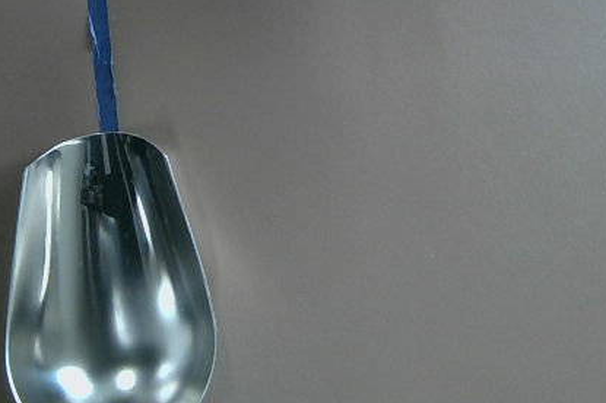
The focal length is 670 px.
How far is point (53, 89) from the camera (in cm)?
34.9
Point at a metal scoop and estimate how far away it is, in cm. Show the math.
Pixel: (111, 338)
Endpoints: (9, 297), (209, 297)
Apparent span = 209 − 9 = 200 px
Real span ≈ 9.5 cm
Distance = focal length × real span / apparent span = 670 × 9.5 / 200 = 31.8 cm
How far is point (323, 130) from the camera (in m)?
0.350
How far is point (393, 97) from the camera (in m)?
0.350
